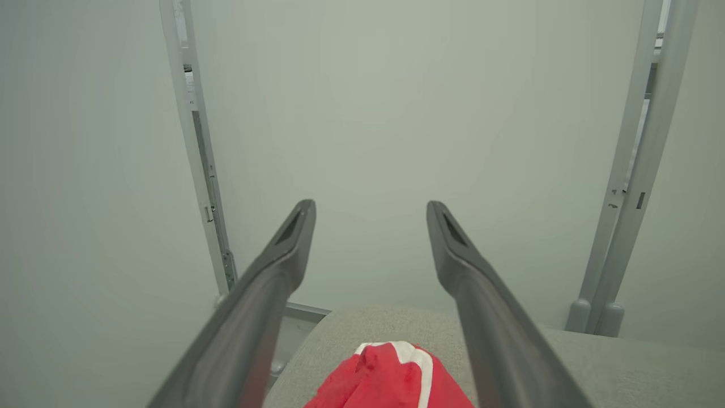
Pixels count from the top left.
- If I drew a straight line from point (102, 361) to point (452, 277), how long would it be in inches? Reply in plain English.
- A string stretched from point (102, 361) to point (452, 277) would measure 23.7 inches.
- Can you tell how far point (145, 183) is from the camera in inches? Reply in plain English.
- The distance from the camera to point (145, 183) is 18.1 inches.
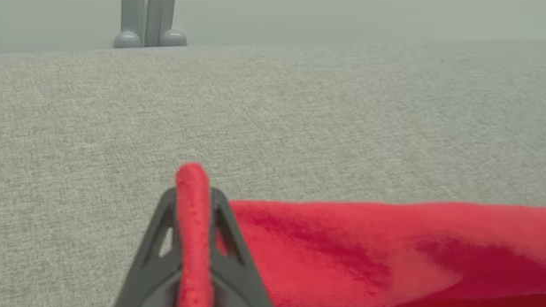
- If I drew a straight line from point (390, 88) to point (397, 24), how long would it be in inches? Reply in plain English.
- A string stretched from point (390, 88) to point (397, 24) would measure 21.0 inches.
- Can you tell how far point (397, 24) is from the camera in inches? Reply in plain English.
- The distance from the camera to point (397, 24) is 32.5 inches.
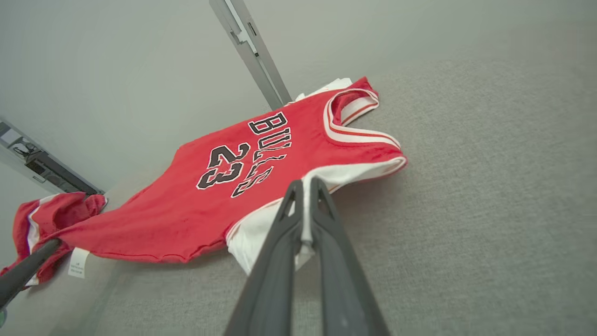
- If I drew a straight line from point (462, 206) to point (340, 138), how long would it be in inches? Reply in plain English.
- A string stretched from point (462, 206) to point (340, 138) would measure 4.9 inches.
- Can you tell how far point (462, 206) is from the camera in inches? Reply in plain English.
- The distance from the camera to point (462, 206) is 7.0 inches.
